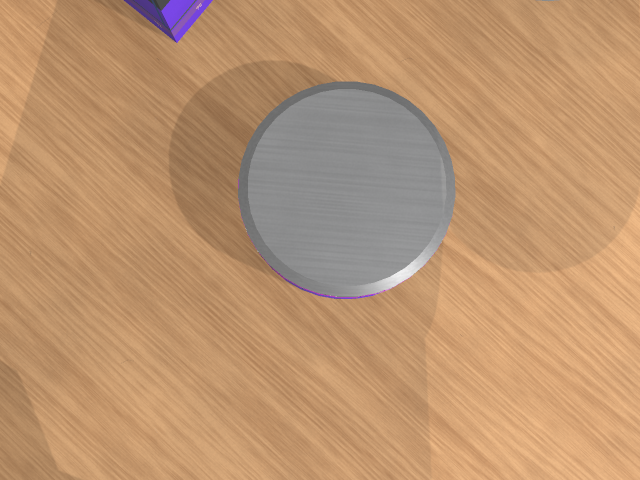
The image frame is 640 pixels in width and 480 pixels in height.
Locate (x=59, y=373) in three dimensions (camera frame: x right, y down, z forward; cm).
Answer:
(-10.8, 5.5, 44.6)

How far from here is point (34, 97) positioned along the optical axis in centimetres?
45.6

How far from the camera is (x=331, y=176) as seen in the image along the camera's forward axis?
0.42m

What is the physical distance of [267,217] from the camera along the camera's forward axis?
417 mm

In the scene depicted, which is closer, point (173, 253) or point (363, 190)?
point (363, 190)

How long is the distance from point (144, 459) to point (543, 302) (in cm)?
17.7

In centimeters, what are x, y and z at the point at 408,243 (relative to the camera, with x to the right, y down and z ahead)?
(3.4, 0.1, 41.6)

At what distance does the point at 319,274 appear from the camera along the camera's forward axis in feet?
1.36

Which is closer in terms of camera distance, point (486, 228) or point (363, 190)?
point (363, 190)

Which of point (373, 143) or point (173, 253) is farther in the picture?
point (173, 253)

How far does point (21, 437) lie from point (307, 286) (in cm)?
13.6

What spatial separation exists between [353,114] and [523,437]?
0.492 ft

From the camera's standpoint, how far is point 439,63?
0.46 m

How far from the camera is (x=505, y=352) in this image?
1.467 feet

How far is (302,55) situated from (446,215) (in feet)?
0.32

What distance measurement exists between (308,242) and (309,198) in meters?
0.02

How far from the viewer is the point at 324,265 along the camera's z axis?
1.361ft

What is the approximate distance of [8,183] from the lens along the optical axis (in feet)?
1.49

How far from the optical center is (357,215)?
0.42m

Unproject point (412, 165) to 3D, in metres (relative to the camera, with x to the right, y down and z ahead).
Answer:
(0.036, -0.029, 0.418)

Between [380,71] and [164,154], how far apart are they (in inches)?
3.84
